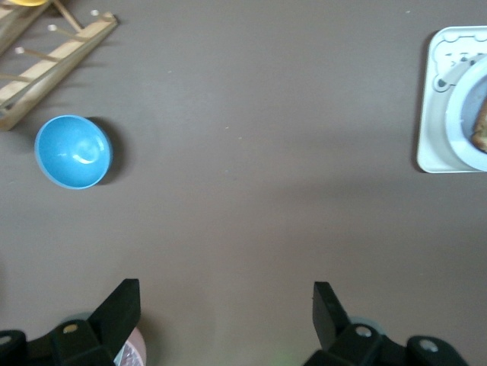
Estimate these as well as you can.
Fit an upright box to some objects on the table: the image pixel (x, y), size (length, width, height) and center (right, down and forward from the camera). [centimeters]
- blue bowl: [71, 151]; [13.3, 12.9, 4.7]; [-32.1, -5.8, 56.9] cm

